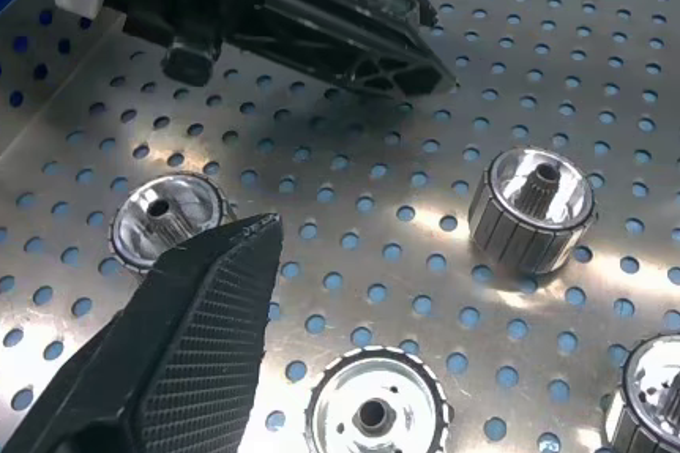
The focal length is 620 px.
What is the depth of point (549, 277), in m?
0.209
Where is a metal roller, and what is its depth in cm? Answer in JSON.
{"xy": [534, 205], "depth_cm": 19.5}
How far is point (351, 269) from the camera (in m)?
0.212
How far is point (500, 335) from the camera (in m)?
0.197
